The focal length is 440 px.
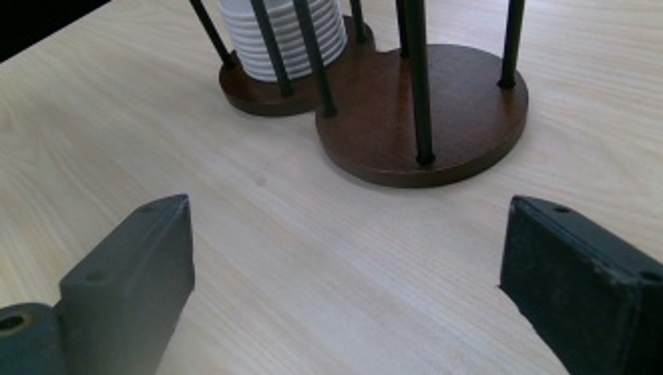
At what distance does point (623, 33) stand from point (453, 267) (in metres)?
0.18

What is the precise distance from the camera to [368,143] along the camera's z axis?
0.22 m

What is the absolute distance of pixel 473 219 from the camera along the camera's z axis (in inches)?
7.32

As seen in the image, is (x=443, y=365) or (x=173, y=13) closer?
(x=443, y=365)

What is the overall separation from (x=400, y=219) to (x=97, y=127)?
23.8 centimetres

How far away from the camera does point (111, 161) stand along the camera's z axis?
0.27 m

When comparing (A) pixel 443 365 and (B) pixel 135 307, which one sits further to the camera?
(A) pixel 443 365

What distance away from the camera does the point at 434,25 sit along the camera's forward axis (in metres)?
0.30

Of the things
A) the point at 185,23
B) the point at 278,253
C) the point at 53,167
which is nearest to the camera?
the point at 278,253

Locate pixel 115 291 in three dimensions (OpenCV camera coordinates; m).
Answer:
(-0.032, 0.016, 0.063)

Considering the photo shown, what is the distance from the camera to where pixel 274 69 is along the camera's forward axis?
0.25 metres

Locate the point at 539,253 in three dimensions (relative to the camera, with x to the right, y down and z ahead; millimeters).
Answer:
(40, 13, 87)

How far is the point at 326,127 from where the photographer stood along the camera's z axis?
23.3cm

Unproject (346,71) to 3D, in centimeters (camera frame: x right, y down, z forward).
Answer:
(0.9, -7.0, 26.5)

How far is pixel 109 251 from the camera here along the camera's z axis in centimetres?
7.3

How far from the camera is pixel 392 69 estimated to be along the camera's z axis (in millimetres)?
255

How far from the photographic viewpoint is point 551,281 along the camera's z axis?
8.4cm

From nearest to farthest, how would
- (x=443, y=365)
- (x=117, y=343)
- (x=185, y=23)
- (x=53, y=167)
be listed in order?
(x=117, y=343)
(x=443, y=365)
(x=53, y=167)
(x=185, y=23)

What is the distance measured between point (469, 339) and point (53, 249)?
8.39 inches

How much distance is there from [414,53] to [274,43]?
0.10 metres

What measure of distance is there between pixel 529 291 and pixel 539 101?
0.16 metres
